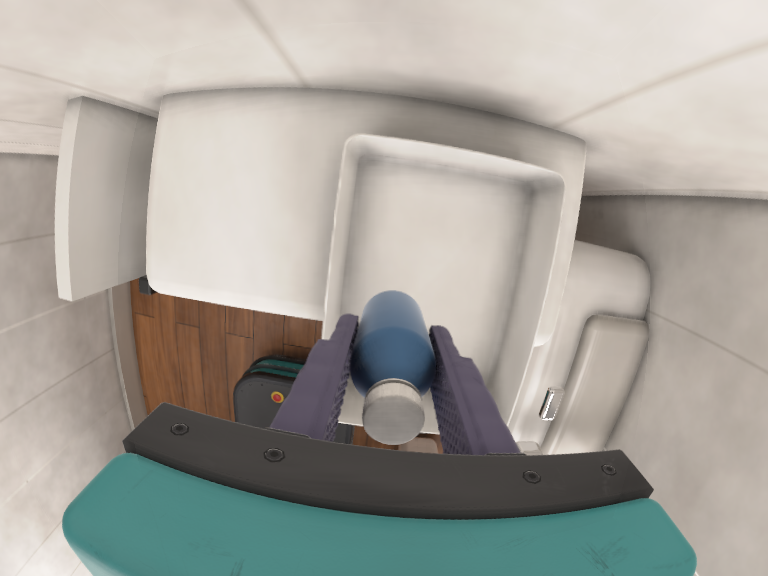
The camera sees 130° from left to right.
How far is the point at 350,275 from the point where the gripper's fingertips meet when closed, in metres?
0.20

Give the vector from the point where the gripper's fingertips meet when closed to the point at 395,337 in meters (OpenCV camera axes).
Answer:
(0.000, -0.008, -0.050)

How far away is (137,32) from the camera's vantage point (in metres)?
0.17

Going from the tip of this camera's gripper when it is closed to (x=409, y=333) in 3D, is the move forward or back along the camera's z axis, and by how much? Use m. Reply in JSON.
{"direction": "back", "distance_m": 0.046}

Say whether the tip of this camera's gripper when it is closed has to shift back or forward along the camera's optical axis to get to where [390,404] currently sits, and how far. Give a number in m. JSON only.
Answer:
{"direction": "back", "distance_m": 0.087}

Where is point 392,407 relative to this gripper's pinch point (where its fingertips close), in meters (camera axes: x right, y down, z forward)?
(-0.002, 0.013, -0.086)

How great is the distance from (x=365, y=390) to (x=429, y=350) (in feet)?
0.12

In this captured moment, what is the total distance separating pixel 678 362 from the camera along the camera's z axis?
41.4cm

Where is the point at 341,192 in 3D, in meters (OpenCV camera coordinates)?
(-0.039, -0.089, 0.305)

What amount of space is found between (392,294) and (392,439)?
118 millimetres

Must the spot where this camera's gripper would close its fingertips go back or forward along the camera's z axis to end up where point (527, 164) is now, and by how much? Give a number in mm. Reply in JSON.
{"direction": "forward", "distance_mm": 83}

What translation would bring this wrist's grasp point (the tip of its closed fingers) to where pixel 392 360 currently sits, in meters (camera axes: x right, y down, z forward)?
(-0.001, 0.001, -0.061)

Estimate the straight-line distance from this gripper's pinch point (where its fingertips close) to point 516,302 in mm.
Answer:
232

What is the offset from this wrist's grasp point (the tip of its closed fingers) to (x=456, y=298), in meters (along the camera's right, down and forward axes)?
(0.081, -0.018, 0.192)

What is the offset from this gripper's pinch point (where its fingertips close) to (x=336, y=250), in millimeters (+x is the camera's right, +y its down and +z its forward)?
(-51, -67, 121)

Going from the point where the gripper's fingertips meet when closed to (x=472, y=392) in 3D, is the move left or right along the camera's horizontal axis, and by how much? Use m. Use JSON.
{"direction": "right", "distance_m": 0.029}

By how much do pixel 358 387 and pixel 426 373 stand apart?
0.109 feet

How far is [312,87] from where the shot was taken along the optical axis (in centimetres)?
34.6

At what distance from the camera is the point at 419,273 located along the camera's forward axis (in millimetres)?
392

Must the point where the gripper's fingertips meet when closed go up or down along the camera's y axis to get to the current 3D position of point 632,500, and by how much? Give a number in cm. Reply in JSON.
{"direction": "down", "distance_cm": 2.0}
